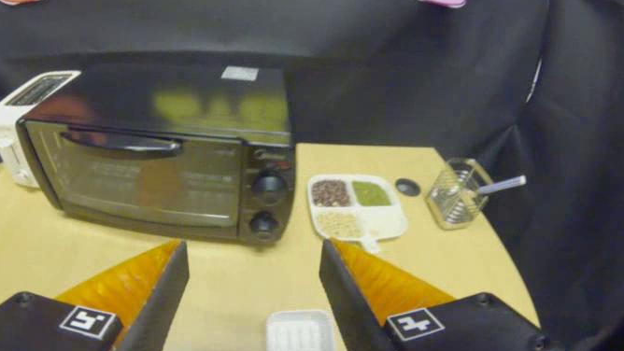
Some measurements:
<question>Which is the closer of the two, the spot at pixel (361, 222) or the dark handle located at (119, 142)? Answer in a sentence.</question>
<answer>The dark handle located at (119, 142) is closer to the camera.</answer>
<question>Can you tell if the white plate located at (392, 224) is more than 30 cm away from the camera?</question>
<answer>yes</answer>
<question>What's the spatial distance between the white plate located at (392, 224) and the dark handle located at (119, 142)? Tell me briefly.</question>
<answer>Just about 40.6 cm.</answer>
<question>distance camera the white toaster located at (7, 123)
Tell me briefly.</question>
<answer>Approximately 26.2 cm.</answer>
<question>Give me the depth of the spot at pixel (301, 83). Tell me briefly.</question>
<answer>About 63.0 cm.</answer>
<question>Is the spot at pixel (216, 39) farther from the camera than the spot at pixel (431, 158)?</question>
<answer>no</answer>
